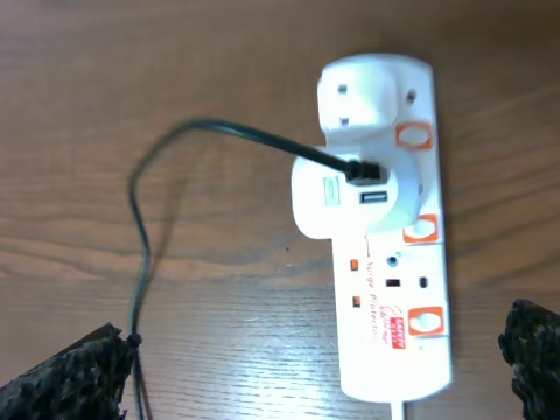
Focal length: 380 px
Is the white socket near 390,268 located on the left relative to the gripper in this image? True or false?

false

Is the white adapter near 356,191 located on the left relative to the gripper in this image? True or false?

false

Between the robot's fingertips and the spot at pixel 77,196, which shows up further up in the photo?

the spot at pixel 77,196

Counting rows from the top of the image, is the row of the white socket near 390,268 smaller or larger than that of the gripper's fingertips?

smaller

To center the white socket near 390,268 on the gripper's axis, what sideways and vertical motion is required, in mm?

right: 53 millimeters; down: 55 millimeters

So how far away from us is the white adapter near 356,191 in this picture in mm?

197 millimeters

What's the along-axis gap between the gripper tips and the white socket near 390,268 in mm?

119 millimeters

